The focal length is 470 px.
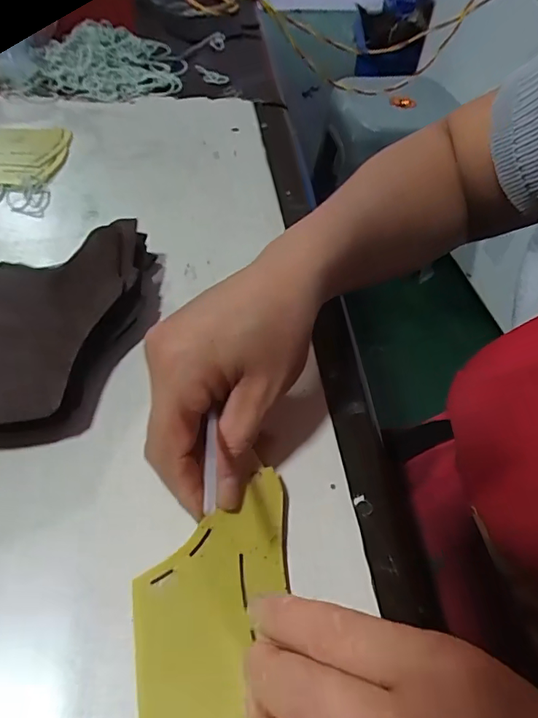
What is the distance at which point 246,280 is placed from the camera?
228mm

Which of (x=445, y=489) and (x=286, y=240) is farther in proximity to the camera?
(x=445, y=489)

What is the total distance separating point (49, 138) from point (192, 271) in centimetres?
22.1

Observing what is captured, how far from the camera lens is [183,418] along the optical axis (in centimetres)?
20.4

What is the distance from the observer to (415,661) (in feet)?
0.483

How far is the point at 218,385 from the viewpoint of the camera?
0.679 feet

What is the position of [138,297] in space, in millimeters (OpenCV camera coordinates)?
(-81, -38, 294)

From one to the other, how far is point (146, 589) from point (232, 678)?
5.0cm

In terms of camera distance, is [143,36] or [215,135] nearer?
[215,135]

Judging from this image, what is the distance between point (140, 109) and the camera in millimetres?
491

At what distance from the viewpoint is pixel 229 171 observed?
16.77 inches

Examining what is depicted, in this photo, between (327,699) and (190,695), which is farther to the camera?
(190,695)

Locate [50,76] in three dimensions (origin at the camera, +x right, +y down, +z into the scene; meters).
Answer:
(-0.238, -0.309, 0.514)

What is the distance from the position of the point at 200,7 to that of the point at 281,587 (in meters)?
0.791

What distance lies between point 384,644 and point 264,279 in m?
0.153

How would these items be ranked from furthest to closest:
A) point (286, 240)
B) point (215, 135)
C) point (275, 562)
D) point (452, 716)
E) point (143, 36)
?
point (143, 36)
point (215, 135)
point (286, 240)
point (275, 562)
point (452, 716)

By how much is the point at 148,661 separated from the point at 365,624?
9.4 centimetres

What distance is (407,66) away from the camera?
1.303 metres

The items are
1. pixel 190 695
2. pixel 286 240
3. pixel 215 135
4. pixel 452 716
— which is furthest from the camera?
pixel 215 135

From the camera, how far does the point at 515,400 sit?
19.5cm

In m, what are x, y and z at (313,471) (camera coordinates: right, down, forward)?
(0.024, 0.060, 0.253)

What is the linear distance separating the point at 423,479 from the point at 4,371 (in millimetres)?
287

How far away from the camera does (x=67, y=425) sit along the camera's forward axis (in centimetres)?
25.5
